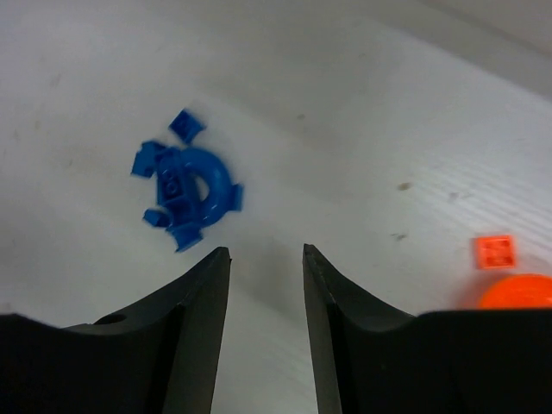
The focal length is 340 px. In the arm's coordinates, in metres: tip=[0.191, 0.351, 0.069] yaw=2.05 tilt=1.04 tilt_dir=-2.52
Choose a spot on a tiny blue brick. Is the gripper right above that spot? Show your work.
Tiny blue brick: pixel (186, 125)
Spot straight below the gripper: (289, 255)
Gap right in the picture: about -0.060 m
Gap up in the picture: about 0.078 m
Picture right, in the arm's axes = (cos(yaw), sin(yaw)) = (cos(2.05), sin(2.05)) = (-0.461, 0.887)
Picture up, in the arm's axes = (-sin(yaw), cos(yaw)) = (-0.887, -0.461)
Move = gap right * picture right + gap up * picture up = -0.060 * (-0.461, 0.887) + 0.078 * (-0.887, -0.461) = (-0.042, -0.089) m
New position = tip + move = (0.191, 0.351) + (-0.042, -0.089) = (0.149, 0.262) m
Distance to move = sqrt((-0.042)^2 + (-0.089)^2) = 0.098 m
Lined up (within 0.02 m)? 0.098 >= 0.02, so no
